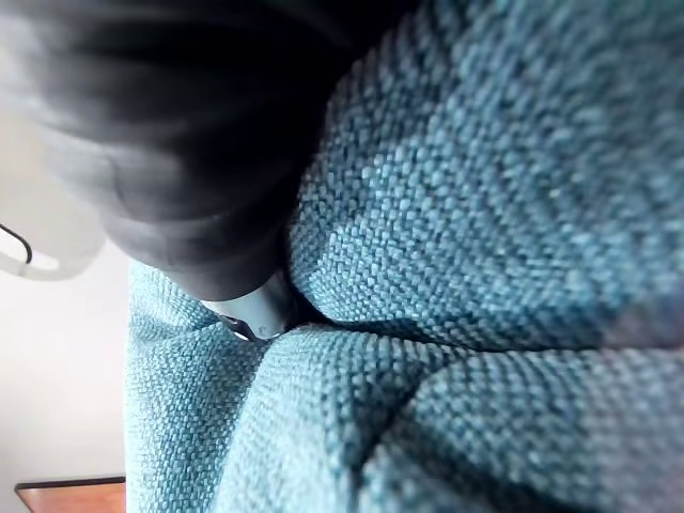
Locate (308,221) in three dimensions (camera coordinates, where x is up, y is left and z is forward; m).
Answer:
(0.010, 0.005, 0.067)

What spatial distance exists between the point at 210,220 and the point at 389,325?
4.3 cm

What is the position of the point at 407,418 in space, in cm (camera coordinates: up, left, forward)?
(-2.4, -1.2, 5.3)

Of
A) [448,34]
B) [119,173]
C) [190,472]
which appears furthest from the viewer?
[190,472]

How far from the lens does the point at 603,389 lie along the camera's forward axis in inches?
1.72

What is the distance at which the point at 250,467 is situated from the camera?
6.9 cm

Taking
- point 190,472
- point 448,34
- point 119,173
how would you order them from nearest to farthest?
point 448,34 → point 119,173 → point 190,472

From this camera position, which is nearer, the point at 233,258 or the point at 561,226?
the point at 561,226

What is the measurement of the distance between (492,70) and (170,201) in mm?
55

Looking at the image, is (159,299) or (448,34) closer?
(448,34)

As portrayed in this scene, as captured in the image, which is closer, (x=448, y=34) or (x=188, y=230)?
(x=448, y=34)

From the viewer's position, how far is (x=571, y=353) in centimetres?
5.0

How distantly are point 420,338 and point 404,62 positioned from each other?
0.154 ft

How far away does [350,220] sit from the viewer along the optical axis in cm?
6.2

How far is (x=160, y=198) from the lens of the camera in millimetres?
60

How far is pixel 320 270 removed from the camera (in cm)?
7.0

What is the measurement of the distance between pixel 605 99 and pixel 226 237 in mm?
64

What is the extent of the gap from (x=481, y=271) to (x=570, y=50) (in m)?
0.032

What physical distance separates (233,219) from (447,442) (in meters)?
0.056

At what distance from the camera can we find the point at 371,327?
0.069 meters

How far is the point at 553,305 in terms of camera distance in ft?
0.170

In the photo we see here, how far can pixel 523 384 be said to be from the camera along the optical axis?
49 mm

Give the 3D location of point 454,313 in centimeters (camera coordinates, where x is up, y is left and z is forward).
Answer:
(-0.8, -2.3, 6.1)
